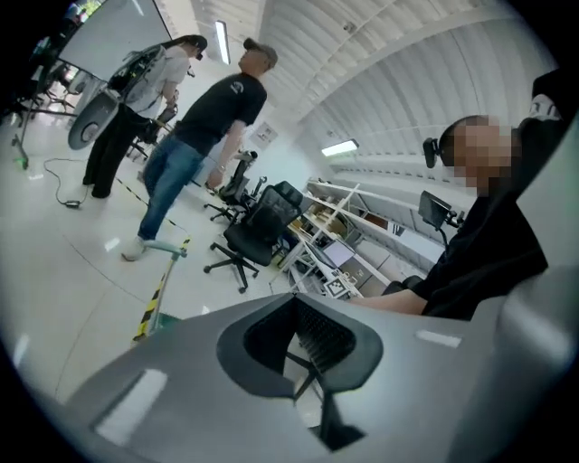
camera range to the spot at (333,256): 143.0 cm.
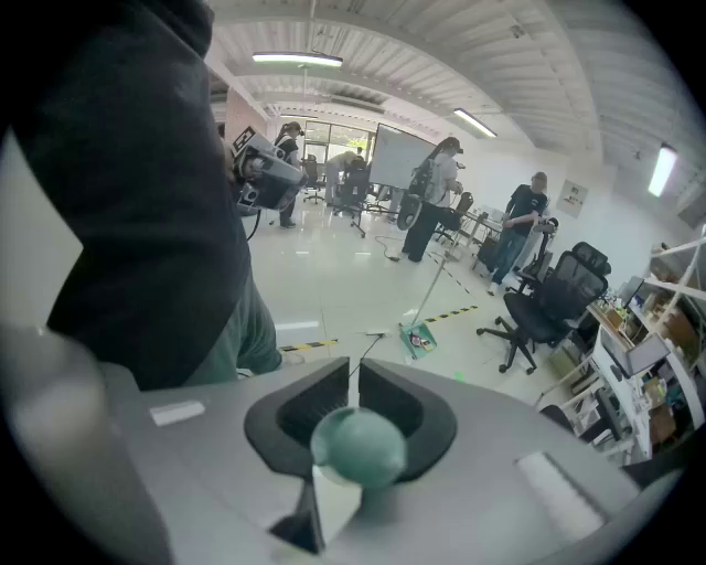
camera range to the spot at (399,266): 208.0 cm.
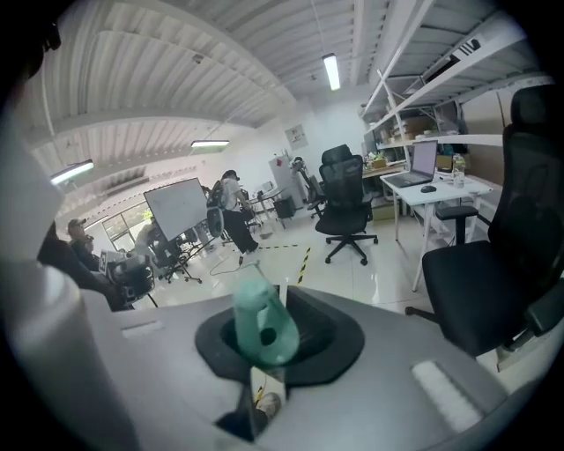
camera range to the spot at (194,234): 323.5 cm.
